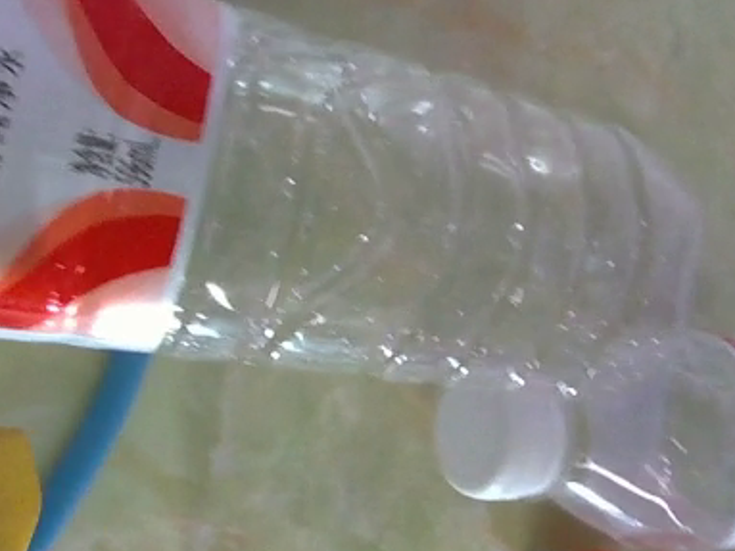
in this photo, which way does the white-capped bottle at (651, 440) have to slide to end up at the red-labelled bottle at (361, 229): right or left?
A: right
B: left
B: left
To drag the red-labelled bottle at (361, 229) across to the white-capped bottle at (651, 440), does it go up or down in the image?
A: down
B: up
A: down
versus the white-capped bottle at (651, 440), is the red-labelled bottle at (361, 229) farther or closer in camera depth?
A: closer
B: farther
A: closer
